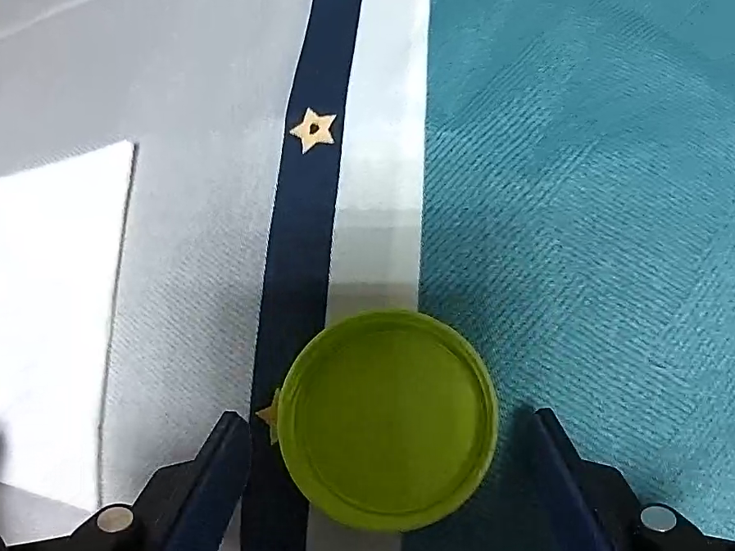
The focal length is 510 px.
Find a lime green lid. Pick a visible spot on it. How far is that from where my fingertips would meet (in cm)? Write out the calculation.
Where the fingertips would meet: at (390, 433), depth ~ 12.9 cm
Lime green lid: at (387, 410), depth ~ 12.7 cm
Ahead = object depth - fingertip depth = 12.7 - 12.9 = -0.2 cm
Right of the fingertips ~ -0.1 cm
Down from the fingertips ~ -0.7 cm
Distance = sqrt(ahead**2 + right**2 + down**2) = sqrt((-0.2)**2 + (-0.1)**2 + (-0.7)**2) = 0.7 cm
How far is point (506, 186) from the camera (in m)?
0.141
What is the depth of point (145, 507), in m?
0.080
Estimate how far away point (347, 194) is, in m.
0.150
